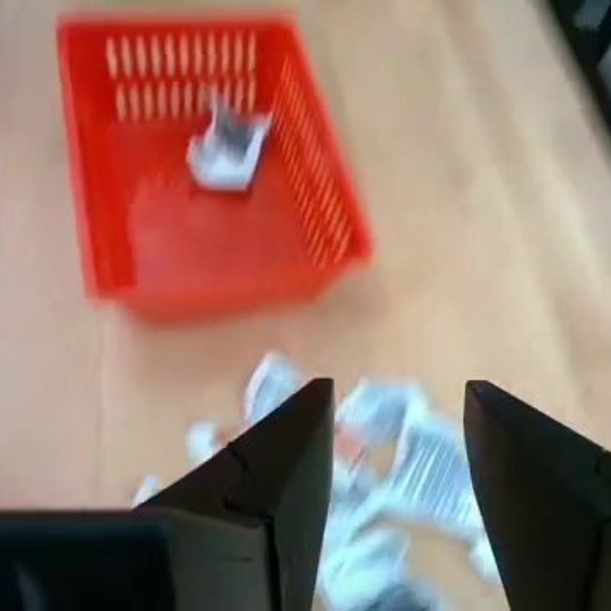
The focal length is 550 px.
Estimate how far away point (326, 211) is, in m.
0.28
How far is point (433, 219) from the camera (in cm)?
32.0
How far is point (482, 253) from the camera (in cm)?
31.5
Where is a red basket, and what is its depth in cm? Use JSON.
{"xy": [196, 252], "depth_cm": 28.2}
